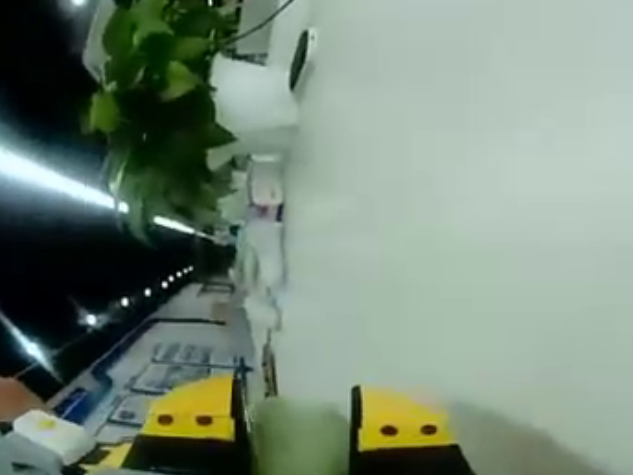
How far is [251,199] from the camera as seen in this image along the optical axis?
649 millimetres

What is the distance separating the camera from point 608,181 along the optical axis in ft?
0.235

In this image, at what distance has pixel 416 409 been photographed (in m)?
0.090

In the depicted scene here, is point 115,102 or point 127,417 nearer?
point 115,102

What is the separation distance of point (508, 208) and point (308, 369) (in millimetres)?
341

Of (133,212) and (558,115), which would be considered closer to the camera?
(558,115)

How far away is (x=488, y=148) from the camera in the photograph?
121 millimetres

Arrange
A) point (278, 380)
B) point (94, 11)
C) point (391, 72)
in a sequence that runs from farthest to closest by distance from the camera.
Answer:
point (94, 11), point (278, 380), point (391, 72)

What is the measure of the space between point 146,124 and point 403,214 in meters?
0.381

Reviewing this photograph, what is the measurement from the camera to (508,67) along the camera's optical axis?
0.106 m

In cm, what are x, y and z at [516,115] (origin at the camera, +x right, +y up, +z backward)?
(6.2, 3.7, -10.5)

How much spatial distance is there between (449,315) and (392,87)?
130mm

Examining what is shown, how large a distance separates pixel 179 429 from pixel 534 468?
0.095 meters

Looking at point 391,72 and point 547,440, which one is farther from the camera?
point 391,72

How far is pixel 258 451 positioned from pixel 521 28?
0.146m

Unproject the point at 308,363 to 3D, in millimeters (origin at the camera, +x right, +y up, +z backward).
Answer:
(-9, -138, -409)

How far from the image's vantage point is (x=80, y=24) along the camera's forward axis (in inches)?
119.01

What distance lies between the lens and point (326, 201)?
0.355m

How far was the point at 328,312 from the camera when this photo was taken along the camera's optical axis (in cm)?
33.3

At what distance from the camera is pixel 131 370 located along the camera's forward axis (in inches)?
152.87

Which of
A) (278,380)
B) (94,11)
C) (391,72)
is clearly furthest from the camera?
(94,11)

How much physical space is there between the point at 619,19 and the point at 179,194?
535 mm

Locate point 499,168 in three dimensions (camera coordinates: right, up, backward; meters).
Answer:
(0.059, 0.021, -0.115)
